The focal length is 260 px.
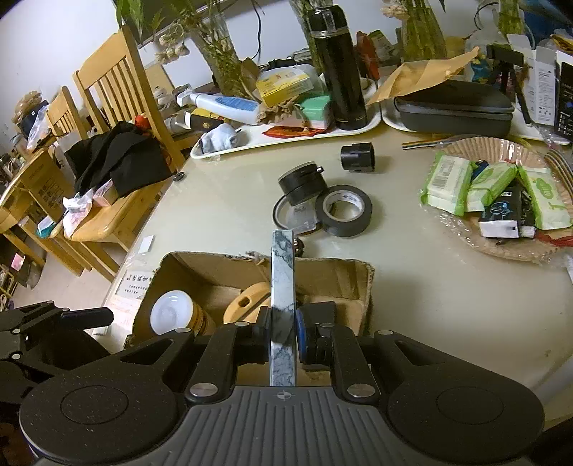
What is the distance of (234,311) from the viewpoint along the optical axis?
263mm

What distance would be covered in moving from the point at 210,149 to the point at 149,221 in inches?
7.95

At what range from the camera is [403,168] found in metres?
0.366

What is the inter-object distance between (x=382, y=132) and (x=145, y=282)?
487 mm

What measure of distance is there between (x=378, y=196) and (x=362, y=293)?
16.0cm

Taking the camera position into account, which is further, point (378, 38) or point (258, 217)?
point (378, 38)

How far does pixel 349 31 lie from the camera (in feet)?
1.042

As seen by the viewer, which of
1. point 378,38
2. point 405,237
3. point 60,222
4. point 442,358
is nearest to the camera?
point 442,358

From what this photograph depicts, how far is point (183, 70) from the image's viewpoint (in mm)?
1059

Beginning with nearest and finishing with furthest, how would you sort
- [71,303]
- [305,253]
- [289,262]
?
1. [289,262]
2. [305,253]
3. [71,303]

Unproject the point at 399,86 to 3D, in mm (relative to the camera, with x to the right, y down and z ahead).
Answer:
(186, -259, 343)

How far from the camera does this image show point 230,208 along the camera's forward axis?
43.5 cm

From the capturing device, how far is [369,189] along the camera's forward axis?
36.4 centimetres

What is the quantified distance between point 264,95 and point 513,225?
453 millimetres

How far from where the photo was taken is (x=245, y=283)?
1.010ft

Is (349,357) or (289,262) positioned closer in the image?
(349,357)

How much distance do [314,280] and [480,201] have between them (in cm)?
21.2

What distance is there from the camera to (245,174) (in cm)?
48.2

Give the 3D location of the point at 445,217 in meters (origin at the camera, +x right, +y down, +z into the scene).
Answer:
(0.187, -0.037, 0.269)

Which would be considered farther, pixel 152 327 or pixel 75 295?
pixel 75 295

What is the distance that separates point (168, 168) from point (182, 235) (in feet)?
1.429

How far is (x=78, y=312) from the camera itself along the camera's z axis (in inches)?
7.29

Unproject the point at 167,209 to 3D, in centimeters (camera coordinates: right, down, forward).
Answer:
(-23.5, -8.1, 50.8)
